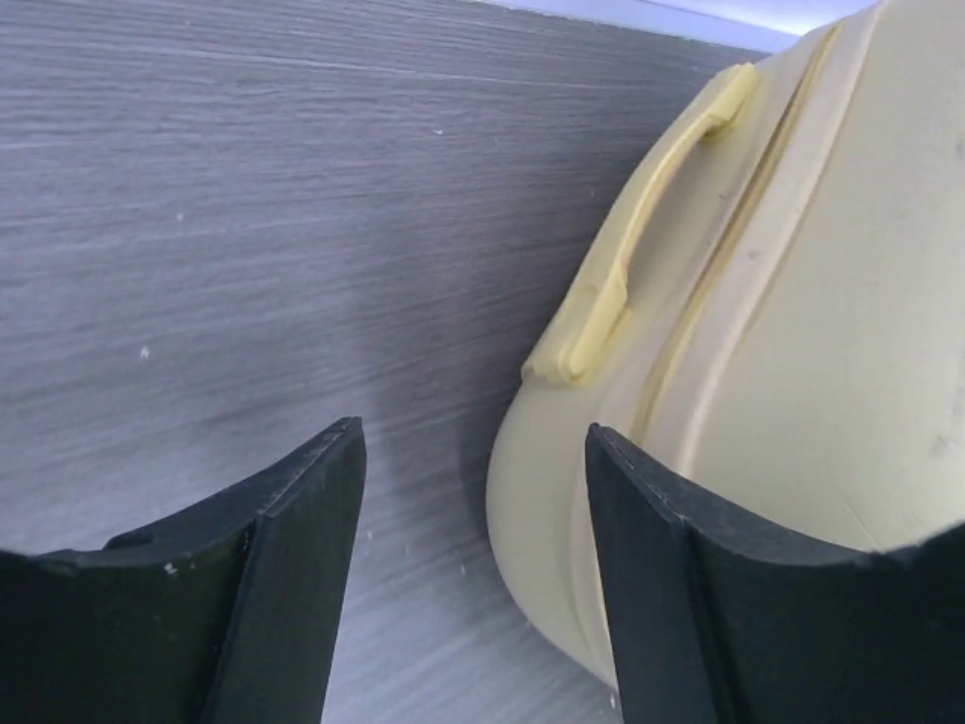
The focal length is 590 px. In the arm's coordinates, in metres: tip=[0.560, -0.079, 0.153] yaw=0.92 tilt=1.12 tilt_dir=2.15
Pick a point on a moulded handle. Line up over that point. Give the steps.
Moulded handle: pixel (615, 239)
Spot straight below the gripper: (308, 434)
Offset right in the image: about 0.102 m
Offset up in the image: about 0.084 m
Image right, in the arm's axes = (cos(yaw), sin(yaw)) = (cos(0.92), sin(0.92)) = (0.606, 0.796)
Image up, in the arm's axes = (-sin(yaw), cos(yaw)) = (-0.796, 0.606)
Move = offset right * image right + offset up * image up = 0.102 * (0.606, 0.796) + 0.084 * (-0.796, 0.606) = (-0.005, 0.132) m
New position = tip + move = (0.560, -0.079) + (-0.005, 0.132) = (0.555, 0.053) m
Distance to move = sqrt((-0.005)^2 + 0.132^2) = 0.132 m
Lined up already (within 0.02 m)? 0.132 >= 0.02, so no
